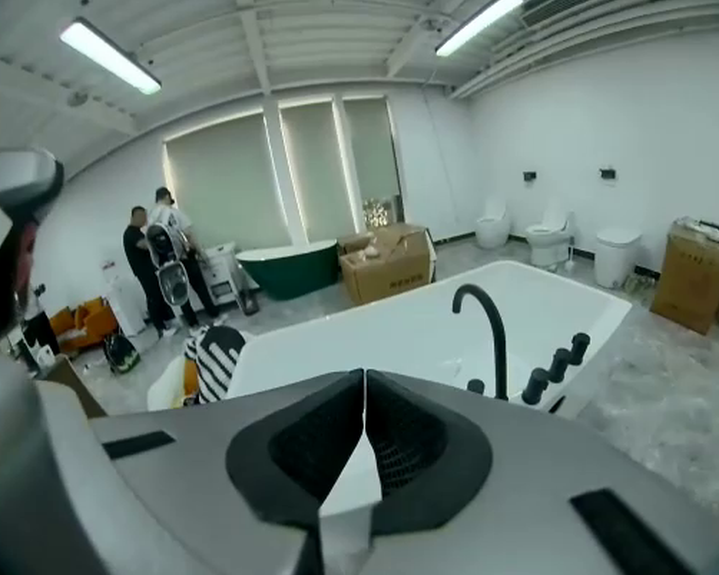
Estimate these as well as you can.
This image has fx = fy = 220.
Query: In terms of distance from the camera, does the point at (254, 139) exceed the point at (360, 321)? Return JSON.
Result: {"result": true}
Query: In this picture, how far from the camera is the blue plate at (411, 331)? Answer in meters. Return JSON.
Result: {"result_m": null}
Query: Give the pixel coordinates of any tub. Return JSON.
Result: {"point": [383, 321]}
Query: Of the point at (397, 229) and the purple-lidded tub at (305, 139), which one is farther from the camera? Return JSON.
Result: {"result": null}
